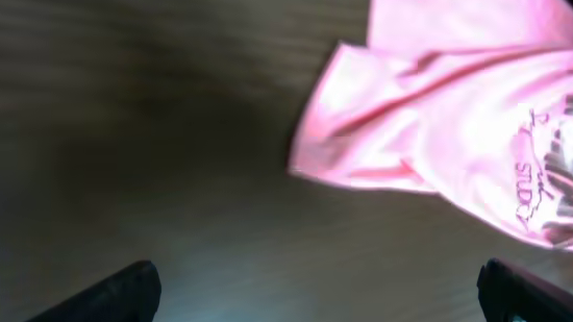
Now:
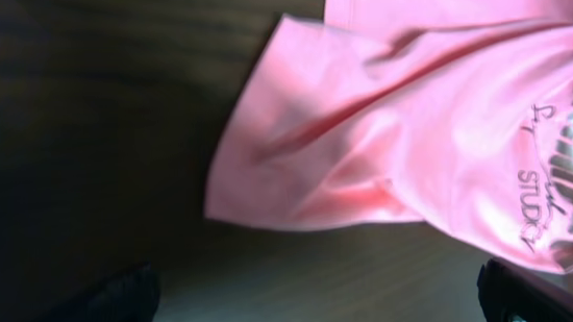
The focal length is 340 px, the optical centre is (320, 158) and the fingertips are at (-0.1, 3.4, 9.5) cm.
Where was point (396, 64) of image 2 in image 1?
[419, 77]
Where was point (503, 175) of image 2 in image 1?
[502, 165]
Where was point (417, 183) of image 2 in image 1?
[432, 164]
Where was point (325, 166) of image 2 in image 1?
[365, 146]
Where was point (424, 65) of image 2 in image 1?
[441, 78]
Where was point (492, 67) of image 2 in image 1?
[494, 81]
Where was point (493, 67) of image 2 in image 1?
[495, 81]
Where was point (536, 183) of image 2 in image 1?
[529, 173]
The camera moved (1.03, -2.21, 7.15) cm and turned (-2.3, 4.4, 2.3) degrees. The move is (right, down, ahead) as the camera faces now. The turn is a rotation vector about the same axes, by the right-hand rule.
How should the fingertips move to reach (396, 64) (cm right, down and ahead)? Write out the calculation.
In image 1: (419, 77)
Lens distortion: small
Without the rotation = (419, 77) rotated by (2.3, -4.4, -2.3) degrees = (389, 61)
Shift in x = 389 - 396 = -7 px, too small to triangulate
Estimated depth: about 18.8 cm
Right of the camera = (x - centre x) * depth / focal length = (396 - 320) * 18.8 / 340 = 4.2 cm
Down from the camera = (y - centre y) * depth / focal length = (64 - 158) * 18.8 / 340 = -5.2 cm
Offset = (right, down, depth) - fingertips = (4.2, -5.2, 18.8) - (-0.1, 3.4, 9.5) = (4.3, -8.6, 9.3) cm
Between the fingers? no
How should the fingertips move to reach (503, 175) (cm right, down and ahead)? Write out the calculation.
In image 1: (502, 165)
Lens distortion: small
Without the rotation = (502, 165) rotated by (2.3, -4.4, -2.3) degrees = (470, 145)
Shift in x = 470 - 503 = -33 px
Pixels from centre = 470 - 320 = 150 px
Depth = (focal length * move right - pixels from centre * move ahead) / shift = (340 * 1.03 - 150 * 7.15) / (-33) = (350.2 - 1072.5) / (-33) = -722.3 / (-33) = 21.9 cm
Right of the camera: about 12.0 cm
Down from the camera: about 1.1 cm
Offset = (right, down, depth) - fingertips = (12.0, 1.1, 21.9) - (-0.1, 3.4, 9.5) = (12.1, -2.3, 12.4) cm
Between the fingers? no
